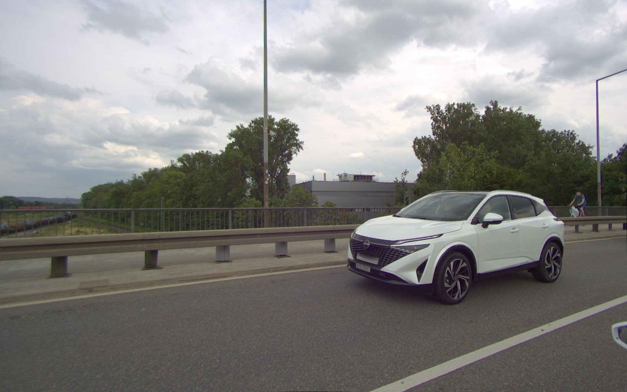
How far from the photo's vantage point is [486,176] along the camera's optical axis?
5066 centimetres

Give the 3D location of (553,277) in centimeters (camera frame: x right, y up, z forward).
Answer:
(430, -138, 582)

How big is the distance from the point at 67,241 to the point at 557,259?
8.70 meters

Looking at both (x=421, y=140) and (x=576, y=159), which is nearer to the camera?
(x=576, y=159)

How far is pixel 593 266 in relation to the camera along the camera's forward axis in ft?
22.5

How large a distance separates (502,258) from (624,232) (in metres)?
12.1

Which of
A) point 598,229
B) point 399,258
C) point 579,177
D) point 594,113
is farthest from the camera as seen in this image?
point 579,177

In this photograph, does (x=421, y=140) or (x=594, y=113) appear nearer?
(x=594, y=113)

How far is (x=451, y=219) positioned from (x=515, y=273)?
2295mm

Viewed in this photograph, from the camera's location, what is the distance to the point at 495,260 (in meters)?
5.04

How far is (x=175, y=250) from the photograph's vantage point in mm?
7489

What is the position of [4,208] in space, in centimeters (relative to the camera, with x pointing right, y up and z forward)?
(-668, -22, 691)

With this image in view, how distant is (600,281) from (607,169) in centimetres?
4558

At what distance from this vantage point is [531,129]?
71.6 m

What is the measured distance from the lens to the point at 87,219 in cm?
760

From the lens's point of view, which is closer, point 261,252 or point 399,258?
point 399,258

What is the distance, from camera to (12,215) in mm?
6967

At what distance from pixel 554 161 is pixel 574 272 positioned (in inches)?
2045

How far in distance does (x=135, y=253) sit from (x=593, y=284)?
8801 mm

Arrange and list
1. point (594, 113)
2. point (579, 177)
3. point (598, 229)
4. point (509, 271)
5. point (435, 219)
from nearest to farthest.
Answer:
point (435, 219), point (509, 271), point (598, 229), point (594, 113), point (579, 177)

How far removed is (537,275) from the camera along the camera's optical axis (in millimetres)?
6023

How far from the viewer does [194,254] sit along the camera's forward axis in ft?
22.7

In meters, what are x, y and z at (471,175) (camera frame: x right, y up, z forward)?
(25.39, 3.64, 52.55)
